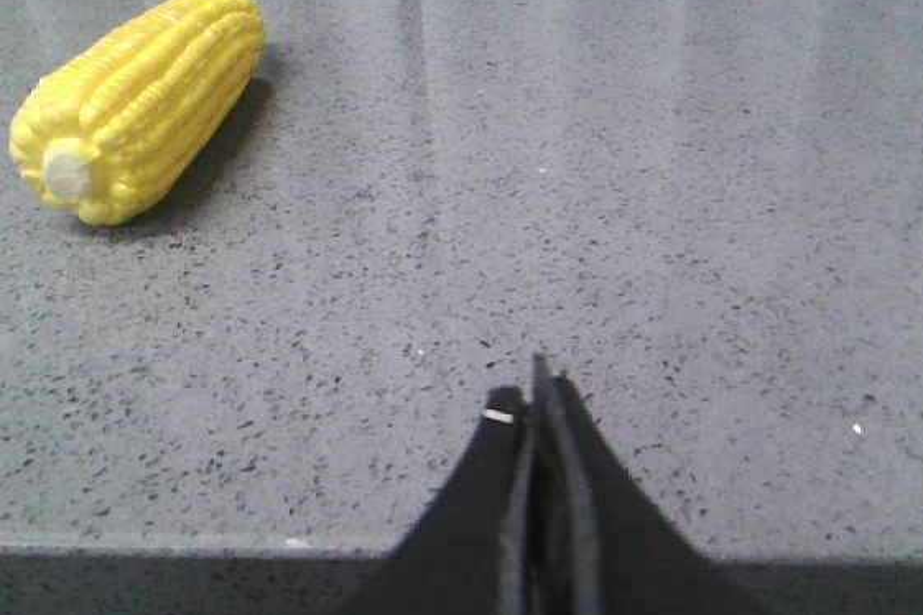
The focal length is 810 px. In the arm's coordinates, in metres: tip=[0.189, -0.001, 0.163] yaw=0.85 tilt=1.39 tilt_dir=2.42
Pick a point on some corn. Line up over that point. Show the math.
Corn: at (111, 127)
Going straight down, the gripper lands: below the picture
Offset right in the picture: about -0.128 m
Offset up in the picture: about 0.146 m
Picture right, in the arm's axes = (cos(yaw), sin(yaw)) = (cos(0.85), sin(0.85)) = (0.660, 0.751)
Picture up, in the arm's axes = (-sin(yaw), cos(yaw)) = (-0.751, 0.660)
Move = offset right * picture right + offset up * picture up = -0.128 * (0.660, 0.751) + 0.146 * (-0.751, 0.660) = (-0.194, 0.000) m
Goal = tip + move = (0.189, -0.001) + (-0.194, 0.000) = (-0.005, -0.001) m
Length of the move = sqrt((-0.194)^2 + 0.000^2) = 0.194 m
Lined up already (within 0.02 m)? 0.194 >= 0.02, so no
